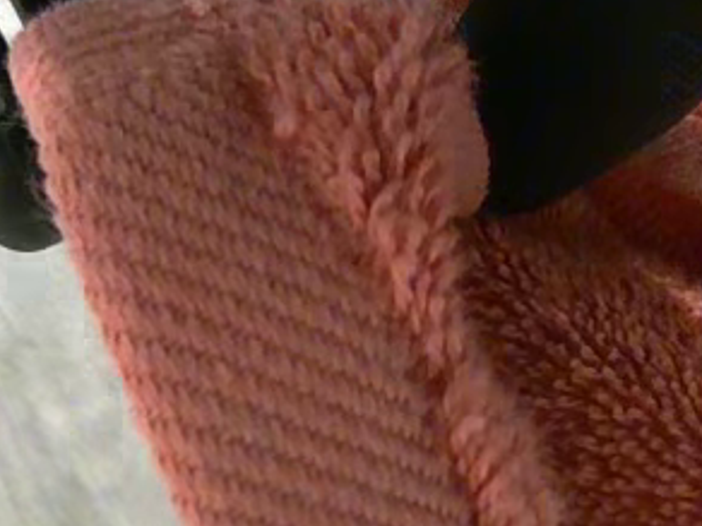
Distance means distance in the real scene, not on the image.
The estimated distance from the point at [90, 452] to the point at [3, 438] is 6.5 centimetres.
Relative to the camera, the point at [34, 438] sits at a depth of 69.7 centimetres.
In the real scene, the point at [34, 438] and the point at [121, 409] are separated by 6.9 centimetres, point to point.
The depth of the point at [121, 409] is 73.1 centimetres.
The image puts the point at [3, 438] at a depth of 68.8 centimetres.
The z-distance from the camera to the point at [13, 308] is 73.8 centimetres.
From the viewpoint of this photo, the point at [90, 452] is 70.7 centimetres away.
